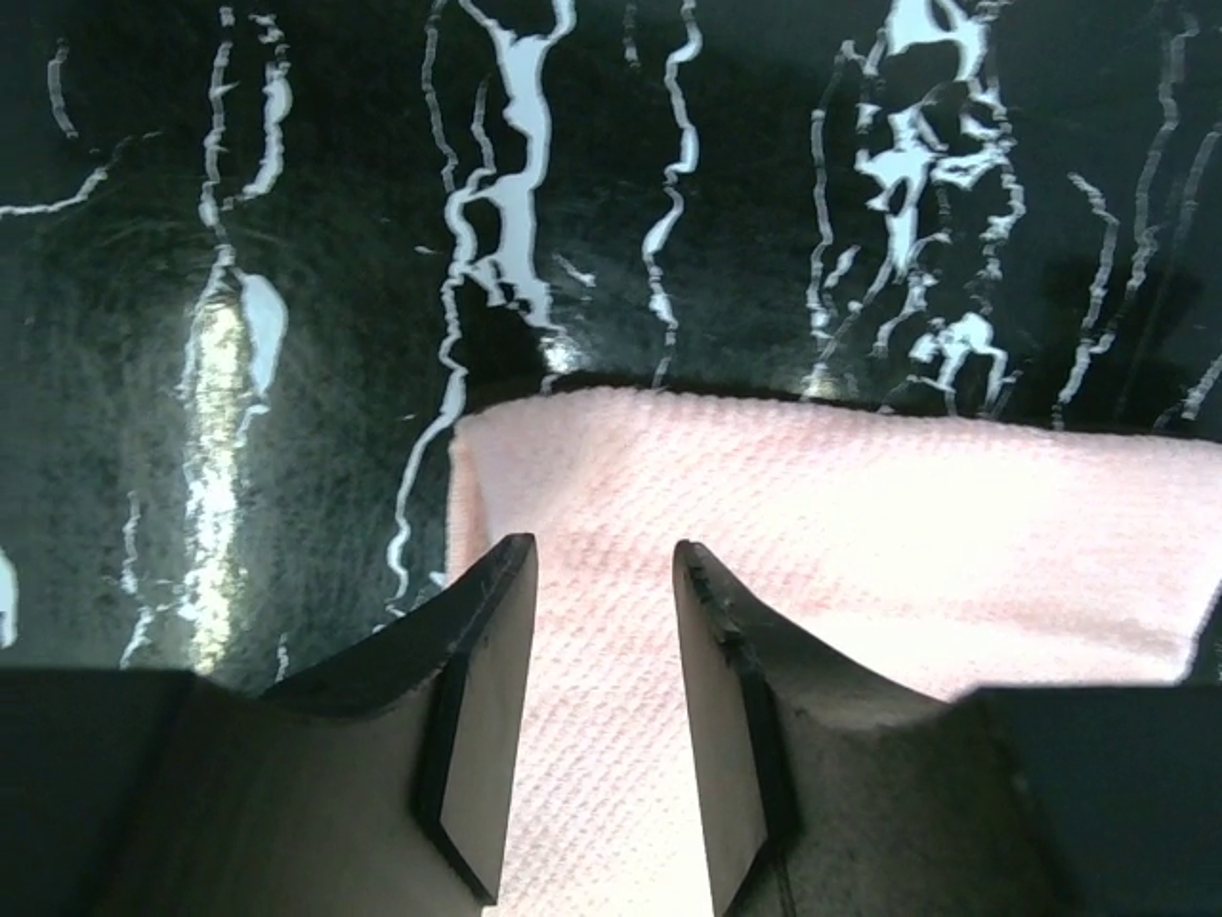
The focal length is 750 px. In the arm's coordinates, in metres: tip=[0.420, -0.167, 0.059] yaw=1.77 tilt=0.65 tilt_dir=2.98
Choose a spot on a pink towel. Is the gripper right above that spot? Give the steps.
Pink towel: at (961, 554)
Spot straight below the gripper: (561, 498)
Offset right in the image ~ 0.120 m
Offset up in the image ~ -0.024 m
Image right, in the arm's axes = (cos(yaw), sin(yaw)) = (cos(1.77), sin(1.77)) = (-0.198, 0.980)
Image up, in the arm's axes = (-sin(yaw), cos(yaw)) = (-0.980, -0.198)
Move = offset right * image right + offset up * image up = 0.120 * (-0.198, 0.980) + (-0.024) * (-0.980, -0.198) = (0.000, 0.122) m
Goal = tip + move = (0.420, -0.167) + (0.000, 0.122) = (0.420, -0.045) m
Length of the move = sqrt(0.000**2 + 0.122**2) = 0.122 m
Lined up (within 0.02 m)? 0.122 >= 0.02, so no
